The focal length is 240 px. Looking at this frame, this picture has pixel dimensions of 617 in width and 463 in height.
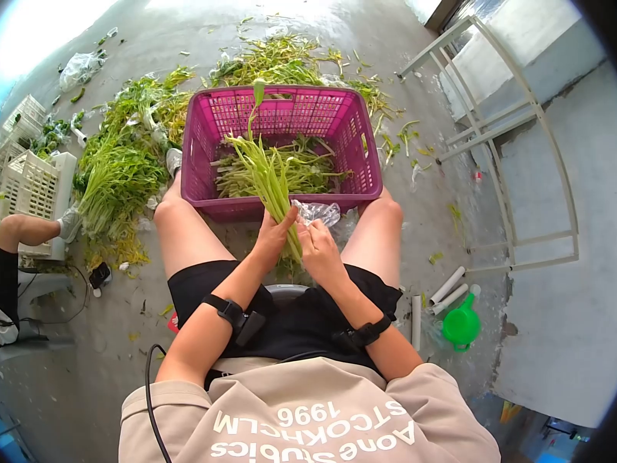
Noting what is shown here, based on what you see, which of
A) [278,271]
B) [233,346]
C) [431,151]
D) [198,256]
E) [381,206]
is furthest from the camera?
[431,151]

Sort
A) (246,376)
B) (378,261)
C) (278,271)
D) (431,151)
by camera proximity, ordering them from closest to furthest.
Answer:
(246,376) < (378,261) < (278,271) < (431,151)

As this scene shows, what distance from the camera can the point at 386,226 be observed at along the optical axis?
586 millimetres

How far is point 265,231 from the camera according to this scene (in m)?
0.466

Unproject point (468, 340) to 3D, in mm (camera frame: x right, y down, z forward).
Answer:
(887, 587, 973)

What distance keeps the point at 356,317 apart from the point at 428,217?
3.223ft

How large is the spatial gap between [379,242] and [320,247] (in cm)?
21.1

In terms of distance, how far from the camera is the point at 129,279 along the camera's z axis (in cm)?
85.6

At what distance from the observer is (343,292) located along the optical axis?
0.393 m

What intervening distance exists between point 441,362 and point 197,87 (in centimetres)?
206.9

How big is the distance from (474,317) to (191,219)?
133.2 cm

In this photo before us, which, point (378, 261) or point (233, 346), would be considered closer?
point (233, 346)

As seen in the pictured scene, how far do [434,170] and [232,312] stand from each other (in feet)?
4.349

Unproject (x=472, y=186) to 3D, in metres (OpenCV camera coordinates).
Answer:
(1.087, -0.294, 1.274)

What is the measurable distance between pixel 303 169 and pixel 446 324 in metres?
1.014

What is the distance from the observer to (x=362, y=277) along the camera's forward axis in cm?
51.5

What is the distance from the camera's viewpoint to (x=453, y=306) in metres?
1.084

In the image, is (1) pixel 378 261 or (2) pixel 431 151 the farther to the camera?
(2) pixel 431 151

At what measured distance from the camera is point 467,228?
47.68 inches

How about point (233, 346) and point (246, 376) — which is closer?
point (246, 376)

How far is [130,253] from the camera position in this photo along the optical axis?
86.0cm

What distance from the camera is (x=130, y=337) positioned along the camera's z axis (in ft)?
2.658

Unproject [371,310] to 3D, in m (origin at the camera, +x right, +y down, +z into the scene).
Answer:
(0.113, 0.139, 0.393)
